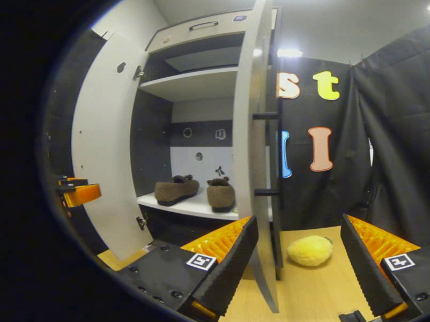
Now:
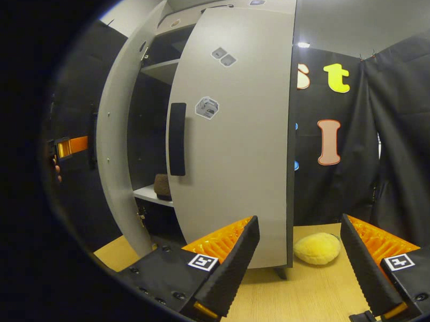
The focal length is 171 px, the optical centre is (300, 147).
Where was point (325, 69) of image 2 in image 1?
[315, 77]
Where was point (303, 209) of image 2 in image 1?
[299, 213]
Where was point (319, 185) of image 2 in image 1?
[313, 191]
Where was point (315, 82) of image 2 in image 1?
[305, 91]
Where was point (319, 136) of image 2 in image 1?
[311, 143]
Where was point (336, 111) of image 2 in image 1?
[327, 118]
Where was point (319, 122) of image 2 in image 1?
[310, 130]
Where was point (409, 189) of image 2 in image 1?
[401, 191]
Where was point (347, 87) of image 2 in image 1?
[337, 94]
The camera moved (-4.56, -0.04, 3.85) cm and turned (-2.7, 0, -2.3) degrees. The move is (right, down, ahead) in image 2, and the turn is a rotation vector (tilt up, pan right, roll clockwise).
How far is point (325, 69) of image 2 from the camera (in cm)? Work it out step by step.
In image 1: (315, 77)
Lens distortion: too large to triangulate
Depth: about 109.0 cm
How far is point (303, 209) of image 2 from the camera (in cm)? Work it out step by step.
In image 1: (299, 213)
Lens distortion: too large to triangulate
Depth: about 103.5 cm
